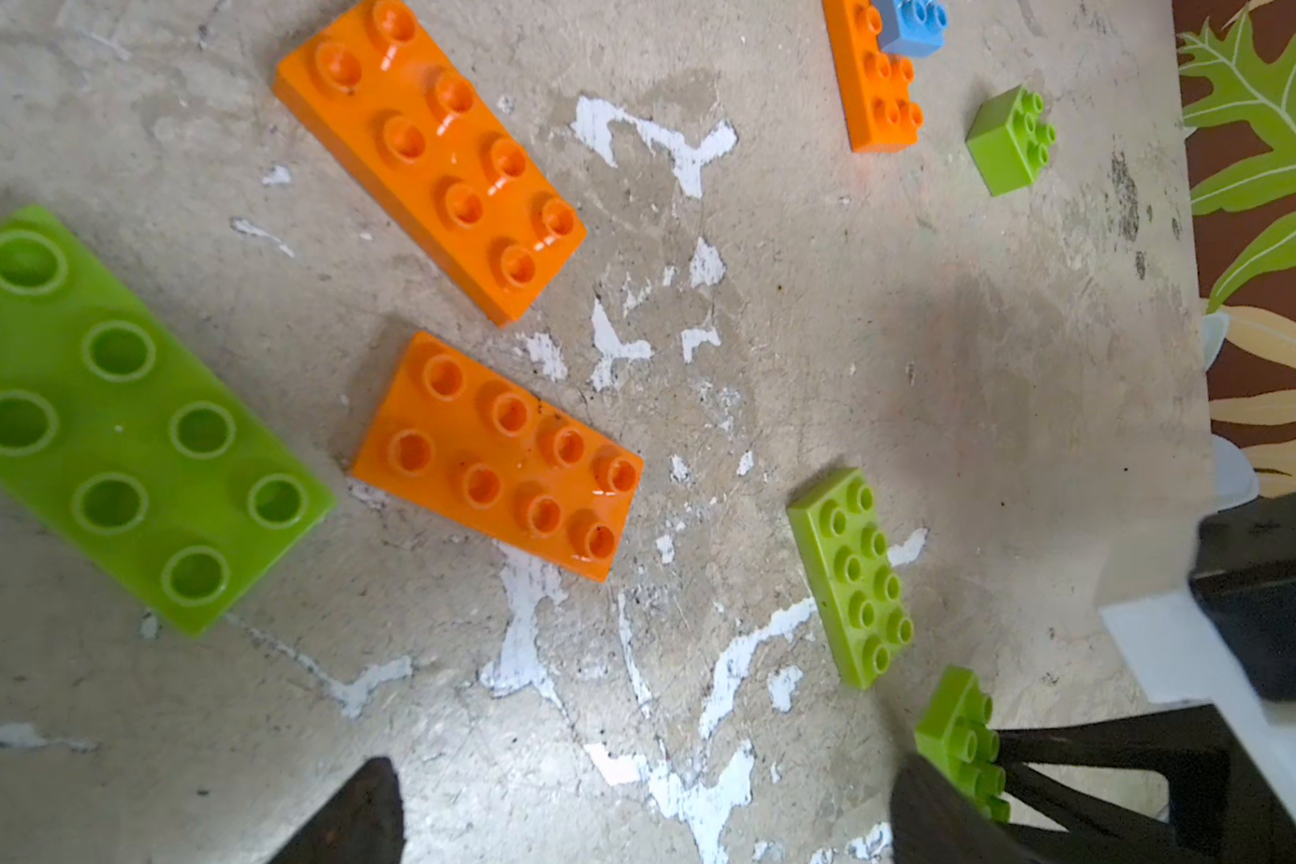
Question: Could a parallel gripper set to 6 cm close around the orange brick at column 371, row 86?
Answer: yes

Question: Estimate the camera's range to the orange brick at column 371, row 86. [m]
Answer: 0.129 m

